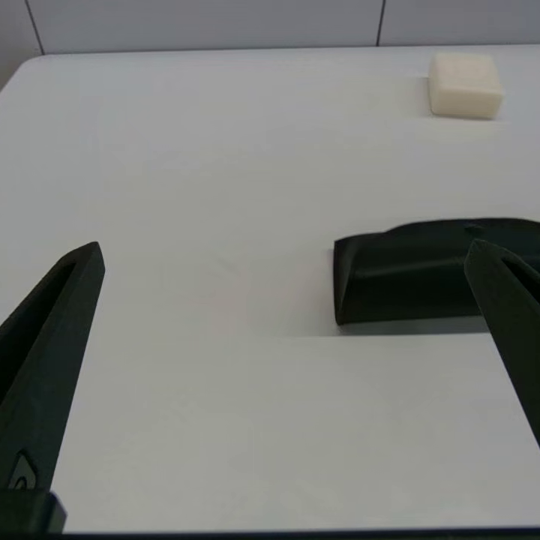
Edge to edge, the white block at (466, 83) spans 6cm.
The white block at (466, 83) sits 44cm from the camera.
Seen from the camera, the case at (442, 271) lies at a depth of 27cm.
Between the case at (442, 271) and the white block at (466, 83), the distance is 26cm.
